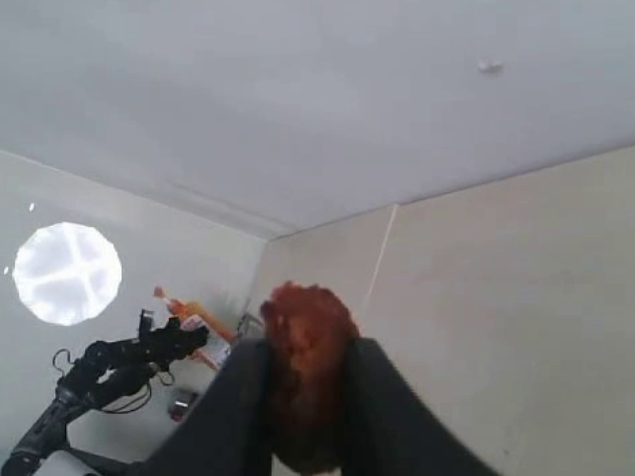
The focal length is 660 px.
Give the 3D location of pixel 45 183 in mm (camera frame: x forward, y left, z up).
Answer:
(1820, 751, 151)

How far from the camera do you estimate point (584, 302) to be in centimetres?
46.4

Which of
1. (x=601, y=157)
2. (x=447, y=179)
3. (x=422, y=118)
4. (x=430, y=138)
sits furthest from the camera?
(x=447, y=179)

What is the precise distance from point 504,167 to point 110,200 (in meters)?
1.464

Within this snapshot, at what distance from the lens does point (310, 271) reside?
4.394ft

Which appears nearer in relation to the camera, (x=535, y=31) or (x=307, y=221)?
(x=535, y=31)

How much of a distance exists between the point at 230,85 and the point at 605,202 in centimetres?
36.2

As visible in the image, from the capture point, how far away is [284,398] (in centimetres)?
10.6

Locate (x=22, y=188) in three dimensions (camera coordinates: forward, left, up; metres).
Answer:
(1.805, 0.807, 0.135)

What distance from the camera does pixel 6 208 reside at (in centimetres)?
179.8

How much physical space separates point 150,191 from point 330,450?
1680 mm

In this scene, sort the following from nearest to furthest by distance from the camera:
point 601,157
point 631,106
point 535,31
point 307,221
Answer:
1. point 535,31
2. point 631,106
3. point 601,157
4. point 307,221

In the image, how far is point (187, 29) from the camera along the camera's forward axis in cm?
53.9

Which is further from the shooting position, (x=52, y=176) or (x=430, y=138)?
(x=52, y=176)

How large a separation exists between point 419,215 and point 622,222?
0.388 metres

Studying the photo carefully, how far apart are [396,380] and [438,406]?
545mm

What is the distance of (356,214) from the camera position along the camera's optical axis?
3.698ft

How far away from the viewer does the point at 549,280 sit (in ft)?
1.679

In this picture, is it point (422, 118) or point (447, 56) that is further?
point (422, 118)

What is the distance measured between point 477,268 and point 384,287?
0.253 m

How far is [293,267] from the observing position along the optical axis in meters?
1.496

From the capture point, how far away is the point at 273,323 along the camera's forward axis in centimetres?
11.1

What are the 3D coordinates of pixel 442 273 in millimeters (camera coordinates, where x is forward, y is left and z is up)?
(707, -131, -37)
